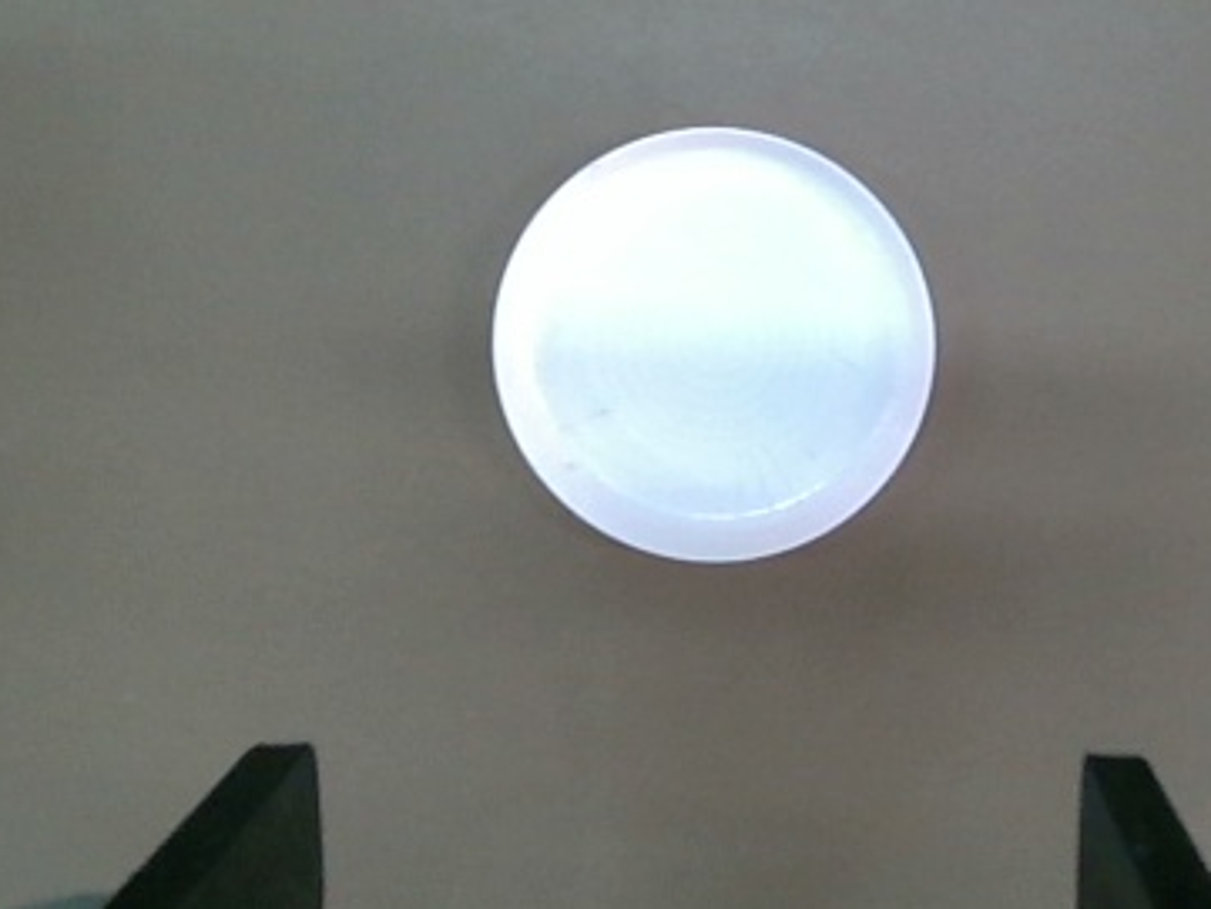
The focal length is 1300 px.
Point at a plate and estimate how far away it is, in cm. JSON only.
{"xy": [716, 343], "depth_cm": 55.3}
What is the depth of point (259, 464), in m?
0.57
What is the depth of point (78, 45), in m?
0.54
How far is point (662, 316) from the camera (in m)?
0.55
